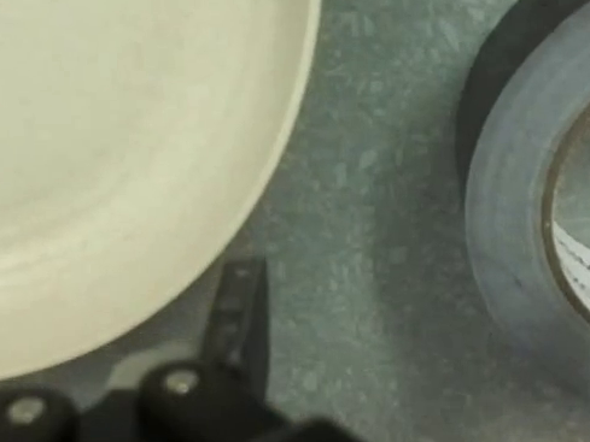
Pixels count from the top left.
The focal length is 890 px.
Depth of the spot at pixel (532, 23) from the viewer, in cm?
Maybe 20.3cm.
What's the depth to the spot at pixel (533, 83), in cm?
About 18.9cm from the camera.
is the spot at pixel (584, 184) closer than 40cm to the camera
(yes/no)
Yes
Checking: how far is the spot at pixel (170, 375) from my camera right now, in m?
Depth: 0.117m.
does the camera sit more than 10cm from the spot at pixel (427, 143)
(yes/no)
Yes
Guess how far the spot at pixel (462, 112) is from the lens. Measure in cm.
23.6cm, roughly.
